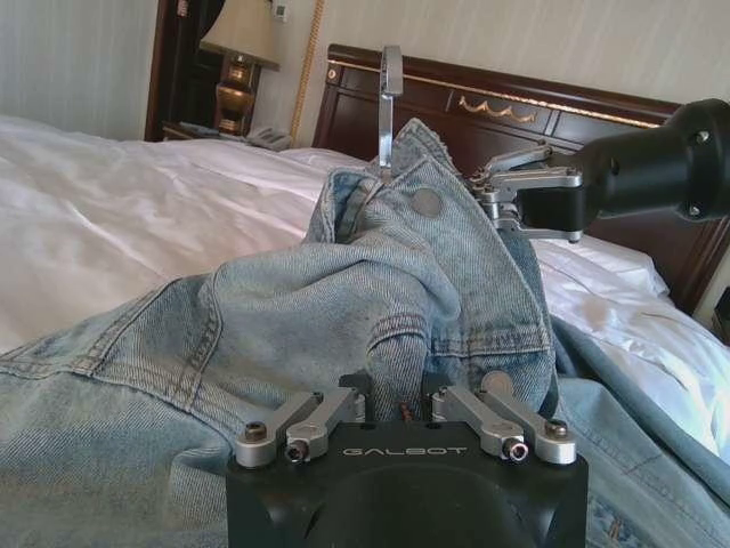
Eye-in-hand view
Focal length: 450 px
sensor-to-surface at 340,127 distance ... 2.47 metres
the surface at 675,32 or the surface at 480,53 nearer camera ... the surface at 675,32
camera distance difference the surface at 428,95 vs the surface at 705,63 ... 0.60 metres
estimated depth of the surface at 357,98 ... 2.38 metres
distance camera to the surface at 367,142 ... 2.38 metres
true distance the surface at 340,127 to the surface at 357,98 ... 0.18 metres
